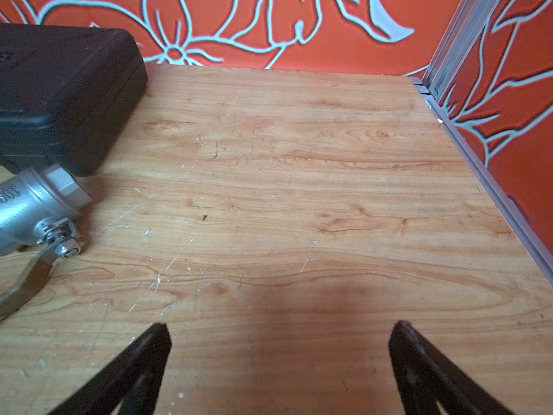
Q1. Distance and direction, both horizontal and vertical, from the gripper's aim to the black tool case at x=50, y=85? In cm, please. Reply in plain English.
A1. Shift 20.1 cm to the left and 8.2 cm up.

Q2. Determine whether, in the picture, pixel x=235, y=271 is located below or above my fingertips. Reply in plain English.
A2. Pixel x=235, y=271 appears above the fingertips in the picture.

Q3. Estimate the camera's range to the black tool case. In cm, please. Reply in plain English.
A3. The camera is 20.2 cm from the black tool case.

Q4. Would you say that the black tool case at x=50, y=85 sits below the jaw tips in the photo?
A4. No.

